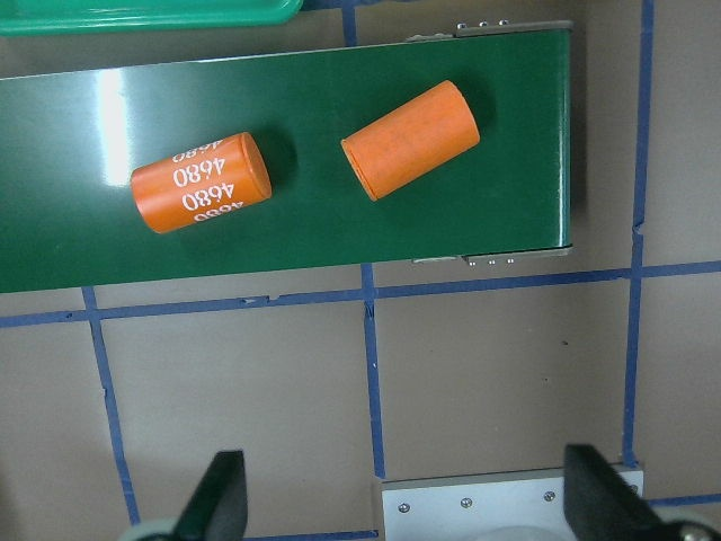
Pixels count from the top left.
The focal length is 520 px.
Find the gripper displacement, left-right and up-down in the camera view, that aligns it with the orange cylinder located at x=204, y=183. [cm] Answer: Adjust 12 centimeters left and 9 centimeters up.
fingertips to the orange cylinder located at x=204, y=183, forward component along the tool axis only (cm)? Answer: Looks like 19 centimeters.
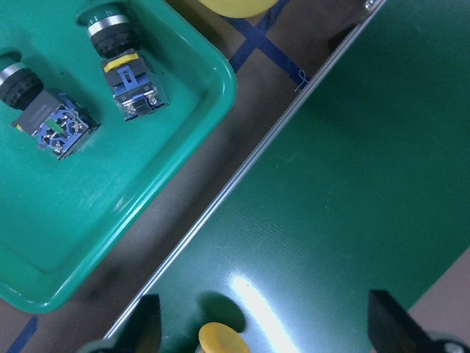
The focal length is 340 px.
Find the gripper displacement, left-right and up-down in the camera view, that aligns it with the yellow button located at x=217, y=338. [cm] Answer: Adjust 2 centimeters left and 5 centimeters down.
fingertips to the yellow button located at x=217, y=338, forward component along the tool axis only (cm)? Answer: Looks like 5 centimeters.
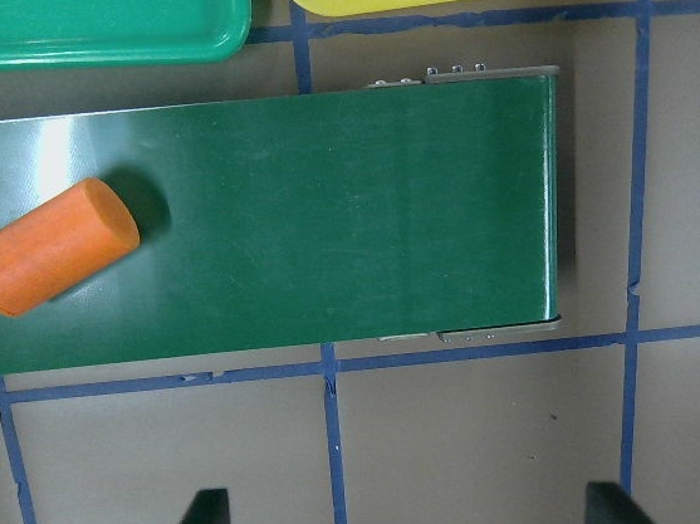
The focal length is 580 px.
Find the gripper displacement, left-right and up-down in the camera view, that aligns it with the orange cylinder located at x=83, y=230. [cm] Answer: Adjust 17 centimeters left and 7 centimeters up.
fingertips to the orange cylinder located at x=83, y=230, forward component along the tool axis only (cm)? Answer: Looks like 17 centimeters.
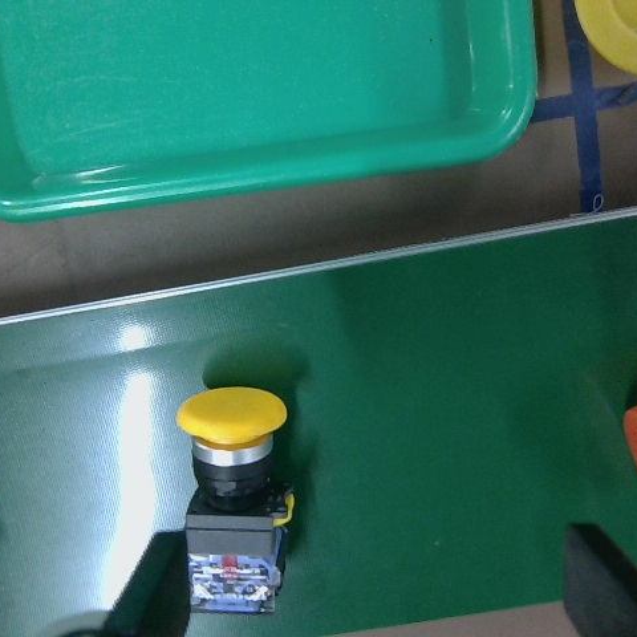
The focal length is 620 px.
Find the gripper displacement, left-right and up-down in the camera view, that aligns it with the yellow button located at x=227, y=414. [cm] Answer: Adjust 5 centimeters left and 2 centimeters up.
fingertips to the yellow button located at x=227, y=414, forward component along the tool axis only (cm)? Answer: Looks like 6 centimeters.
